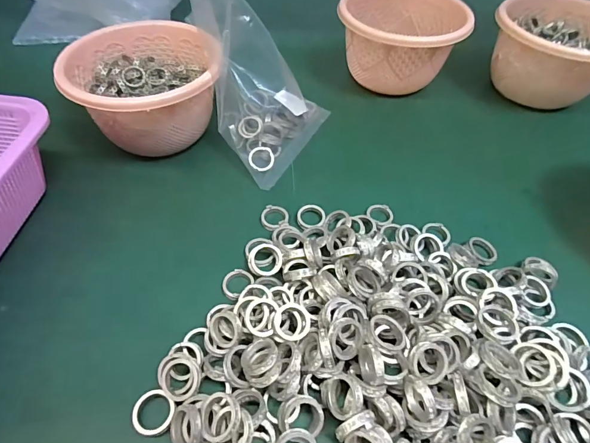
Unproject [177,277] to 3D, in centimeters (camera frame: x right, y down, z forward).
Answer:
(-9.7, 4.5, 30.4)

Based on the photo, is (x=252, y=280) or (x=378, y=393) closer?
(x=378, y=393)

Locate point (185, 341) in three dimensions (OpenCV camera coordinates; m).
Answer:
(-0.076, 0.082, 0.258)

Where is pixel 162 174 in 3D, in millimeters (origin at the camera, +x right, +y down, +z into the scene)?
(-134, -47, 369)

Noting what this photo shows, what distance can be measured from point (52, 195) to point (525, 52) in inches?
20.09

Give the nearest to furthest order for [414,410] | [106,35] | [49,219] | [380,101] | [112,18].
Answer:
[414,410]
[49,219]
[106,35]
[380,101]
[112,18]

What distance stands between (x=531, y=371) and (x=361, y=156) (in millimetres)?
234

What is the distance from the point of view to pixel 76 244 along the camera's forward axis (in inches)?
12.21

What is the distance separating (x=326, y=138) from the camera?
41.1cm

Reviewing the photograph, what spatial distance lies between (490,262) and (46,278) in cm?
35.8

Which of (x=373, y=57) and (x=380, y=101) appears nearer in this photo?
(x=373, y=57)

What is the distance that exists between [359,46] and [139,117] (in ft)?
0.843

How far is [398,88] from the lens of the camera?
44.7 centimetres

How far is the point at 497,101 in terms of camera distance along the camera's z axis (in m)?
0.464

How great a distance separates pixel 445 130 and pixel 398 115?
54 millimetres

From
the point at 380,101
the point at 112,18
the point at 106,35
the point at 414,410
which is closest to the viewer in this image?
the point at 414,410

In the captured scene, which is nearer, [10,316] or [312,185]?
[10,316]

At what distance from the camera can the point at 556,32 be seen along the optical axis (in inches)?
16.69

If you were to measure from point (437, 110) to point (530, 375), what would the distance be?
0.309m

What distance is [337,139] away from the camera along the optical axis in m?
0.410

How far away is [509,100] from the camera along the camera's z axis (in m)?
0.465

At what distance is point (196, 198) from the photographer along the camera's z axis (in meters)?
0.349

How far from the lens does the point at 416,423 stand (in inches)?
8.77
